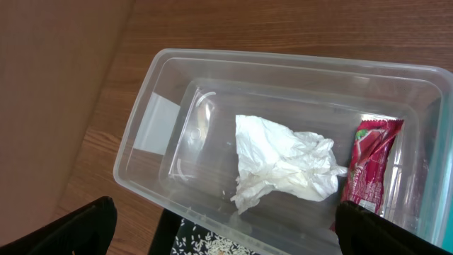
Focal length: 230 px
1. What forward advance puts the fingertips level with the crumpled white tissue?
roughly 154 mm
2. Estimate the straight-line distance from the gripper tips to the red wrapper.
roughly 218 mm
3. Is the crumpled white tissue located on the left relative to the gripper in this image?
no
